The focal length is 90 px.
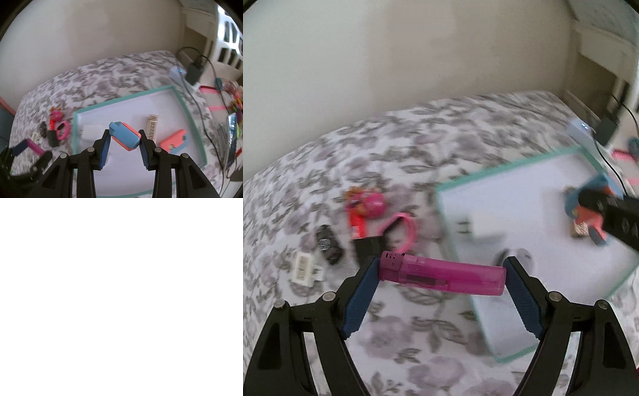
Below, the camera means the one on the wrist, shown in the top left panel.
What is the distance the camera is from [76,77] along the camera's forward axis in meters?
0.378

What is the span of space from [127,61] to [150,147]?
0.373 metres

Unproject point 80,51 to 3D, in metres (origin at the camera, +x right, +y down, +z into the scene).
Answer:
(-0.227, -0.297, 0.396)

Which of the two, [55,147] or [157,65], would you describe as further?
[157,65]

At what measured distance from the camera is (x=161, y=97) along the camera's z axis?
0.249 metres

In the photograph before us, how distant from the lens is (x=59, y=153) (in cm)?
20.9

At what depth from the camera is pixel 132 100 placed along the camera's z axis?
0.250 meters

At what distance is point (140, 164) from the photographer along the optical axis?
17.3 centimetres

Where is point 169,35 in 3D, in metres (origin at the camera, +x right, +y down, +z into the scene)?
(0.247, -0.377, 0.341)

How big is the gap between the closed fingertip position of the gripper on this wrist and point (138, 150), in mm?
90

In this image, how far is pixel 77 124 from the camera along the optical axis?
234mm

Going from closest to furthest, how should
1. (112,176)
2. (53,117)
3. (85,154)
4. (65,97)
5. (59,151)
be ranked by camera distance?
(85,154)
(112,176)
(59,151)
(53,117)
(65,97)

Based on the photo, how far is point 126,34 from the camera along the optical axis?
351 mm

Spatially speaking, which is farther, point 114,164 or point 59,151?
point 59,151

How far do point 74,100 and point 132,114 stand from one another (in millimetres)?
213

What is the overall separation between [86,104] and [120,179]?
0.763ft

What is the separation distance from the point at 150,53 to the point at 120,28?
0.190 metres

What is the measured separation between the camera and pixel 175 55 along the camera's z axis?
434 mm

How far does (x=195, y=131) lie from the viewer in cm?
16.4

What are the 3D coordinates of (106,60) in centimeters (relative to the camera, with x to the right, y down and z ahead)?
(-7.8, -22.0, 39.9)

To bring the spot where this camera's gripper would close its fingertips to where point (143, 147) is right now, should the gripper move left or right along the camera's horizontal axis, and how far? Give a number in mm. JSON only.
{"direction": "right", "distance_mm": 19}

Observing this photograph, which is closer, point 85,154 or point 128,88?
point 85,154

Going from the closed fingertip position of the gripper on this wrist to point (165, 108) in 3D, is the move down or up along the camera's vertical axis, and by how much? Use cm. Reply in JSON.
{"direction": "up", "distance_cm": 3.5}

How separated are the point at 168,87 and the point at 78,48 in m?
0.460

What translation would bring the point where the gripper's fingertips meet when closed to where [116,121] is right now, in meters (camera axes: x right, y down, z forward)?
(-0.018, -0.002, 0.106)

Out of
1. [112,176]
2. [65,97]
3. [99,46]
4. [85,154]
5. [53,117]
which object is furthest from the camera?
[99,46]

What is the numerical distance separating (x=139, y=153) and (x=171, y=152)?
0.231 ft
